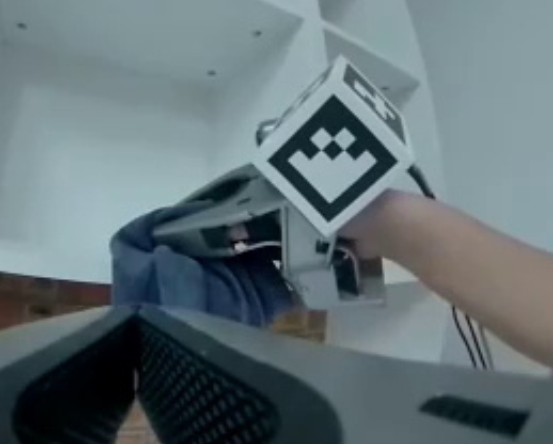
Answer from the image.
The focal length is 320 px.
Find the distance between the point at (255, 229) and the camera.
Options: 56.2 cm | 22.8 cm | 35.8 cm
22.8 cm
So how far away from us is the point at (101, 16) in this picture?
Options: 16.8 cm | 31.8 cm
31.8 cm
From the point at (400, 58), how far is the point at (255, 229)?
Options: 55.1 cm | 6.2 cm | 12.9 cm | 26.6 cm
55.1 cm
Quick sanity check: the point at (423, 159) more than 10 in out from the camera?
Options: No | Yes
Yes
